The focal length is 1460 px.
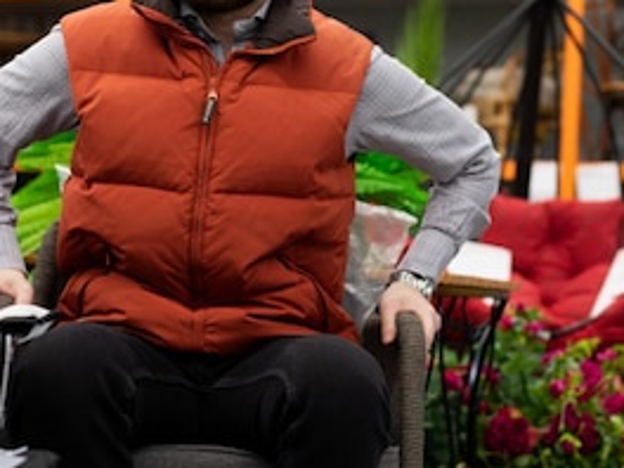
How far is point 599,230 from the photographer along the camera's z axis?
4271 mm

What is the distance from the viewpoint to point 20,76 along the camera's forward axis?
1.92 metres

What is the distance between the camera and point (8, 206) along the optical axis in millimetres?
1949

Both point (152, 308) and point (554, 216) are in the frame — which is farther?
point (554, 216)

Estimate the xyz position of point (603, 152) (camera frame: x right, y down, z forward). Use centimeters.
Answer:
(134, -37, 663)

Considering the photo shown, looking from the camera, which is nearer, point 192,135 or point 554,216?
point 192,135

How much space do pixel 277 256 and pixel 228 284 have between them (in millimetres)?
81

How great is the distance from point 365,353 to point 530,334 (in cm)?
136

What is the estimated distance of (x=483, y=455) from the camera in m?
2.78

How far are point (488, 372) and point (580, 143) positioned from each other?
141 inches

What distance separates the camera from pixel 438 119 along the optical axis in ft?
6.58

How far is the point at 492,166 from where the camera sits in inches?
82.2

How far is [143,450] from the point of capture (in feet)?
5.65

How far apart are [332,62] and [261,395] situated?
468mm

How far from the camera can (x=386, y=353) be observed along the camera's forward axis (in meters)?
1.91

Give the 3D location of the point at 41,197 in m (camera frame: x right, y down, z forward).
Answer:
(-0.47, -0.06, 2.62)

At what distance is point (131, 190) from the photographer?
1808mm

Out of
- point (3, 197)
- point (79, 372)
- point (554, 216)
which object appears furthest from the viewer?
point (554, 216)

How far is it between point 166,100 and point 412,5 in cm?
523

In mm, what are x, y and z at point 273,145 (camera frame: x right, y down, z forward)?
(-47, -109, 1814)

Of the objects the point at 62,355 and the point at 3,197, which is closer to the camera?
the point at 62,355

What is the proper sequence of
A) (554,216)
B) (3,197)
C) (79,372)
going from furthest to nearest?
(554,216) > (3,197) > (79,372)

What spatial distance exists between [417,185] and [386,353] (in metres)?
0.71
